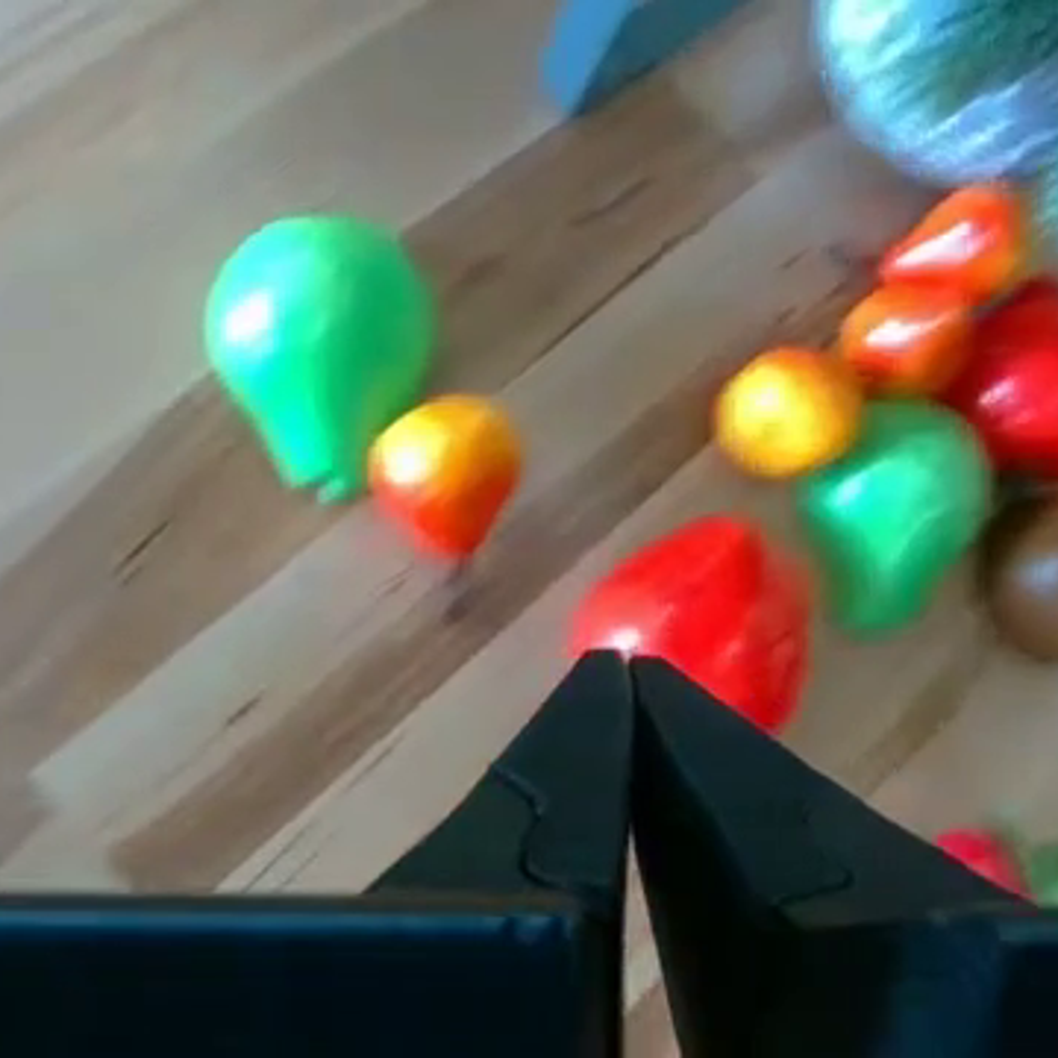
Query: Which way would a fan aimed from the green fruit near (891, 509) at the green pear push the air, left or right as seen by the camera?
Result: Left
Query: Would the claim 'the green fruit near (891, 509) sits to the left of the green pear from the camera's view' be accurate?
Result: No
Query: Taking error as where the robot ended minus where it should be, in image x increasing rightward: if it should be at the red fruit near (703, 609) but ended at the small orange fruit near (445, 465), is the error positive or negative?
Result: Negative
Query: Should I tell a person facing the camera to turn to their left from the small orange fruit near (445, 465) to find the red fruit near (703, 609)?
Result: Yes
